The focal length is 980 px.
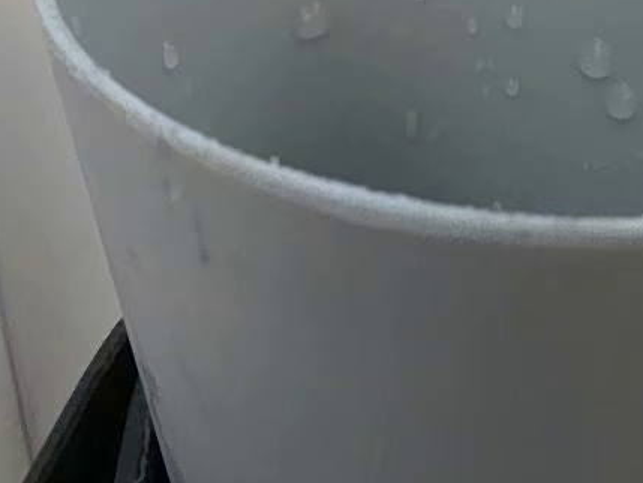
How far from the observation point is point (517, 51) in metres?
0.121

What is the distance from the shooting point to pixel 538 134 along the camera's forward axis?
0.409ft

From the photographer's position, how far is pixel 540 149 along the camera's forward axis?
12.6 cm

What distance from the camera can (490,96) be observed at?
0.408ft

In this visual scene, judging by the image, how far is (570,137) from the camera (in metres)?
0.123
